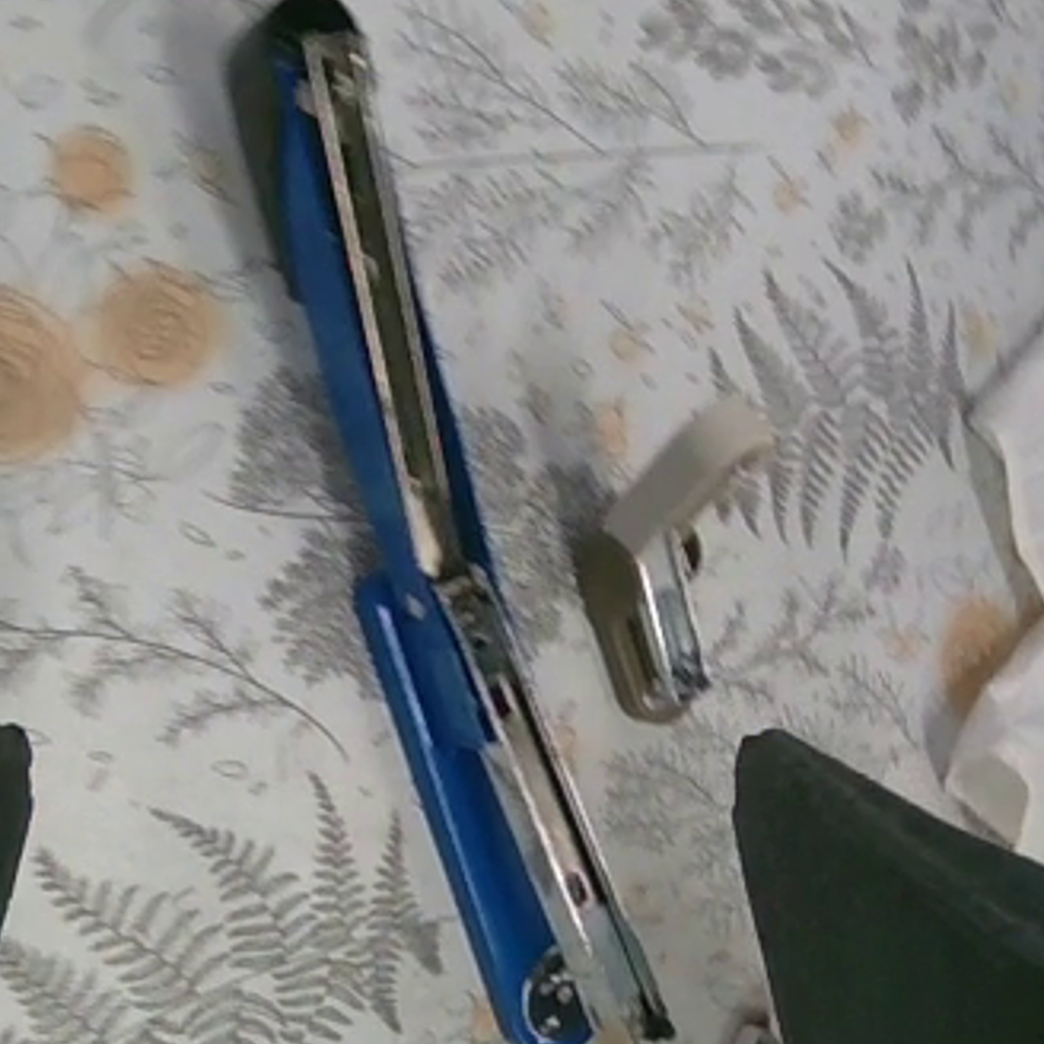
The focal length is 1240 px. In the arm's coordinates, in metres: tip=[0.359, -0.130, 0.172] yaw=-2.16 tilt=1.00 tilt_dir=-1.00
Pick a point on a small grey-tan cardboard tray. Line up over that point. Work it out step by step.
Small grey-tan cardboard tray: pixel (654, 580)
Spot straight below the gripper: (24, 678)
Gap right in the image ≈ 0.171 m
Gap up in the image ≈ 0.023 m
Image right, in the arm's axes = (cos(yaw), sin(yaw)) = (cos(-2.16), sin(-2.16)) = (-0.556, -0.831)
Image up, in the arm's axes = (-sin(yaw), cos(yaw)) = (0.831, -0.556)
Move = gap right × image right + gap up × image up = 0.171 × (-0.556, -0.831) + 0.023 × (0.831, -0.556) = (-0.076, -0.155) m
Target = tip + move = (0.359, -0.130) + (-0.076, -0.155) = (0.283, -0.285) m
Length of the move = √((-0.076)² + (-0.155)²) = 0.173 m
Lined up to begin with (within 0.02 m)? 0.173 ≥ 0.02, so no
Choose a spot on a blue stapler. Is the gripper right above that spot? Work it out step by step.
Blue stapler: pixel (431, 612)
Spot straight below the gripper: (24, 678)
Gap right in the image ≈ 0.094 m
Gap up in the image ≈ 0.015 m
Image right, in the arm's axes = (cos(yaw), sin(yaw)) = (cos(-2.16), sin(-2.16)) = (-0.556, -0.831)
Image up, in the arm's axes = (-sin(yaw), cos(yaw)) = (0.831, -0.556)
Move = gap right × image right + gap up × image up = 0.094 × (-0.556, -0.831) + 0.015 × (0.831, -0.556) = (-0.040, -0.086) m
Target = tip + move = (0.359, -0.130) + (-0.040, -0.086) = (0.319, -0.216) m
Length of the move = √((-0.040)² + (-0.086)²) = 0.095 m
Lined up (within 0.02 m)? 0.095 ≥ 0.02, so no
